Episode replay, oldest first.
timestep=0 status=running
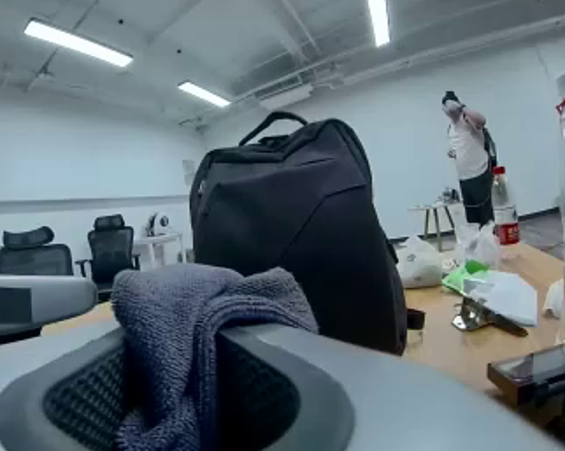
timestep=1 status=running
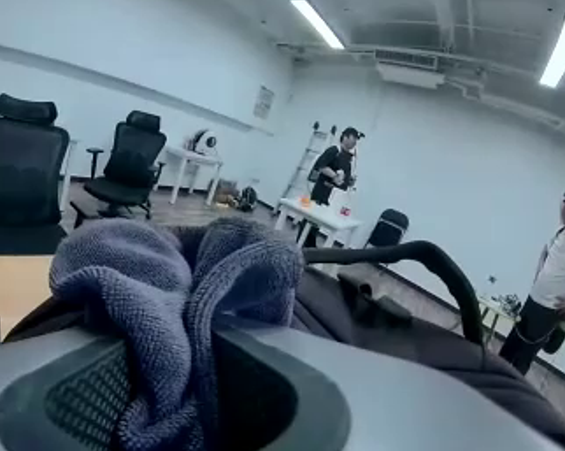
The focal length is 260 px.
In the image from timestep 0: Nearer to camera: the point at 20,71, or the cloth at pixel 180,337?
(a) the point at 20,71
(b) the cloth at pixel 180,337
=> (b)
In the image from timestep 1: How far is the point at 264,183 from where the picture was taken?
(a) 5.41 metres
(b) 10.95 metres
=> (a)
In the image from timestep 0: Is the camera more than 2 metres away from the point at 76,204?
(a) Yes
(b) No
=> (a)
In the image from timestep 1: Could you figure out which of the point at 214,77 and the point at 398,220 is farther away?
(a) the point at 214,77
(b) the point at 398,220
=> (b)
